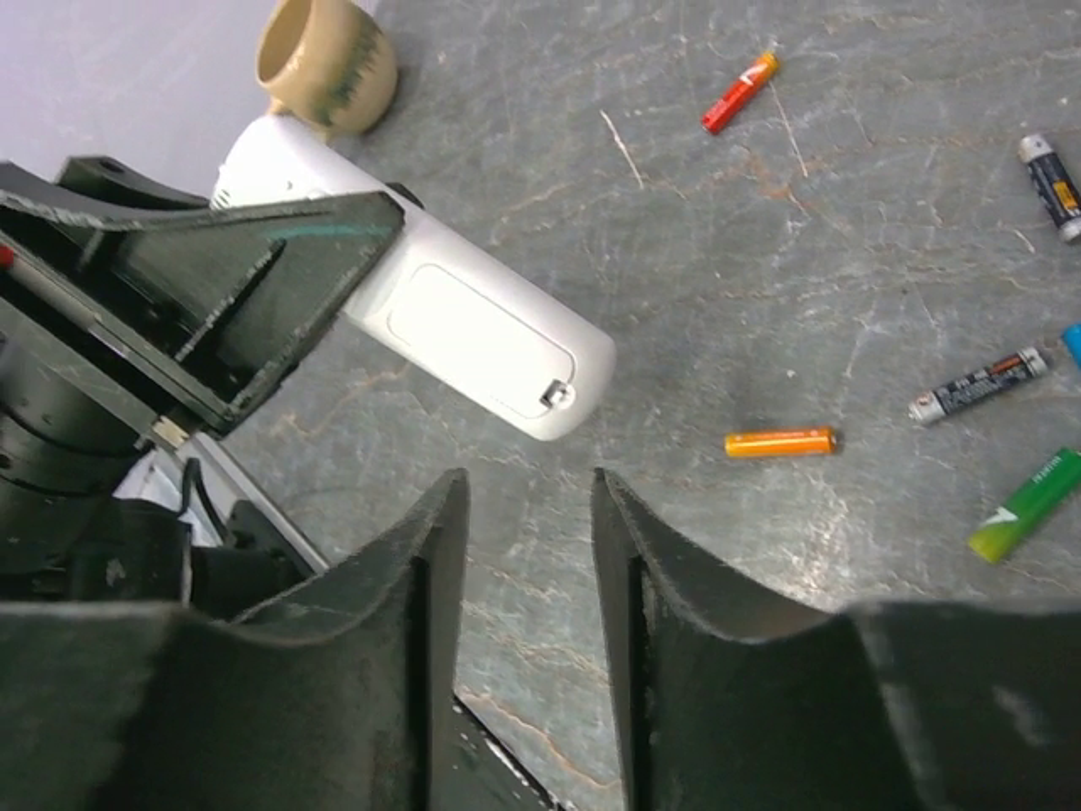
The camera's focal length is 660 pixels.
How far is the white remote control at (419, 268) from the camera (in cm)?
21.8
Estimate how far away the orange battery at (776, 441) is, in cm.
26.0
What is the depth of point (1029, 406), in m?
0.222
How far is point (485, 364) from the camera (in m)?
0.218
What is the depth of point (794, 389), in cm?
27.6
